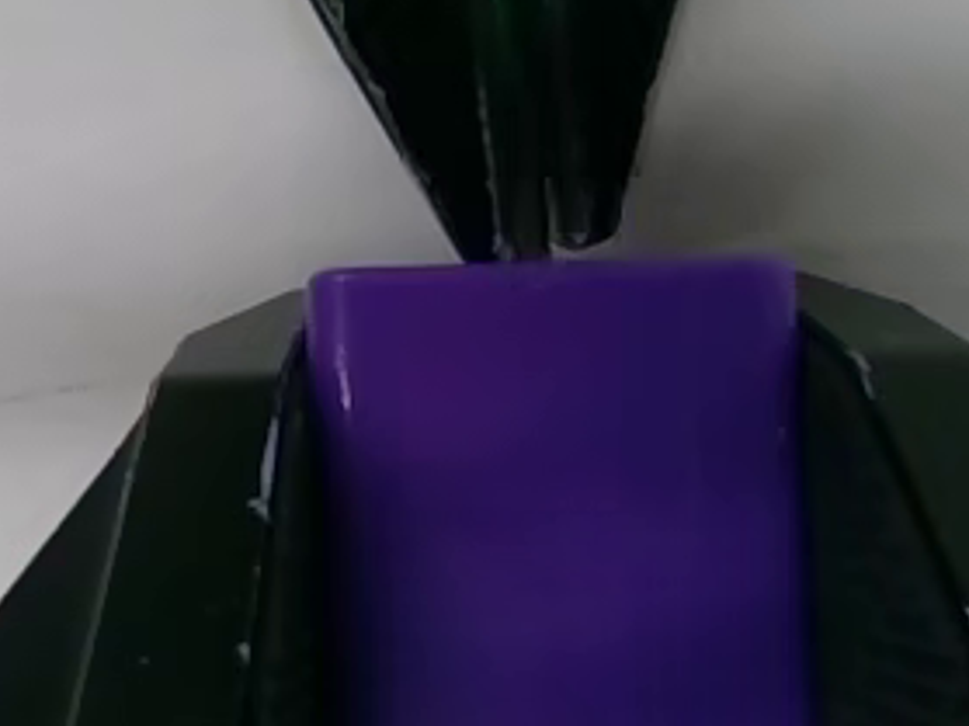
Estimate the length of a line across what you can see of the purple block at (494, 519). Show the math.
Actual size ≈ 2.6 cm
Endpoints: (328, 526), (800, 508)
Size in the image = √((800 - 328)² + (526 - 508)²) = 472 px
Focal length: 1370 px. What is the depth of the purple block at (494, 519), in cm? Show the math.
Distance = focal length · actual size / size in the image = 1370 · 2.6 / 472 = 7.5 cm
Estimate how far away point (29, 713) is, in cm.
6.1
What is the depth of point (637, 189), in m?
0.101
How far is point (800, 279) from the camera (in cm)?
8.7
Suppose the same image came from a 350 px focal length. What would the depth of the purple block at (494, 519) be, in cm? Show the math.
Distance = focal length · actual size / size in the image = 350 · 2.6 / 472 = 1.9 cm
